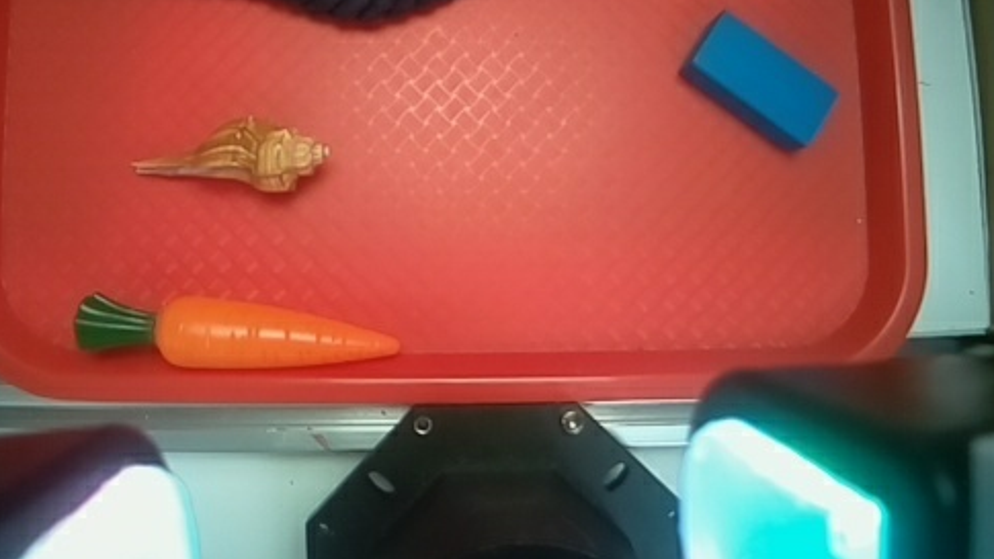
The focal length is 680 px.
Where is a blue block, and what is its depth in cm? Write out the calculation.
Location: (759, 80)
Endpoints: (702, 40), (822, 126)
Span in pixels = sqrt((822 - 702)^2 + (126 - 40)^2) = 148 px
Real span: about 6.4 cm
Depth = focal length * real span / span in pixels = 680 * 6.4 / 148 = 29.4 cm
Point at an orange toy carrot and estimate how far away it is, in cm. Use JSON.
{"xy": [265, 334], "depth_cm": 26.5}
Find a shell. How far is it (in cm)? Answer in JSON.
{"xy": [244, 160], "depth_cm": 25.7}
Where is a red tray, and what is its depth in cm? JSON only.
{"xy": [501, 226], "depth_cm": 28.8}
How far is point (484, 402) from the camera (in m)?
0.274
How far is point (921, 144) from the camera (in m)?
0.282
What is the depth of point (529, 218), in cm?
28.8
